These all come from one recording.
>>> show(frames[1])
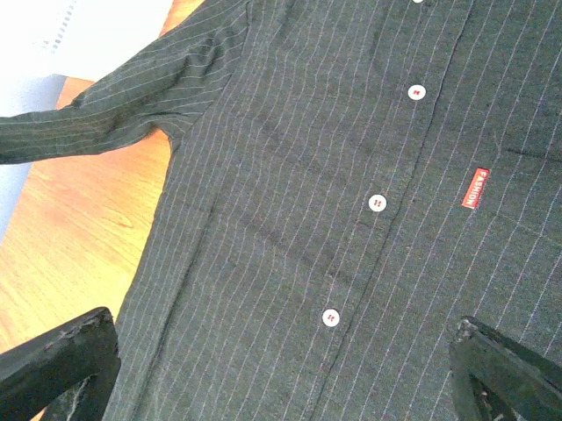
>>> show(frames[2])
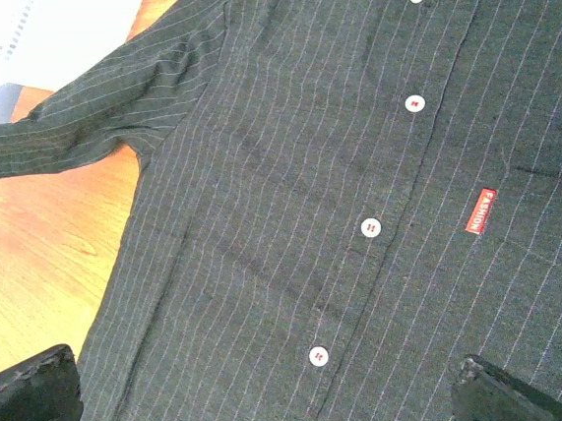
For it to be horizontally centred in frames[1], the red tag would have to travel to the left.
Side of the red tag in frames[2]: right.
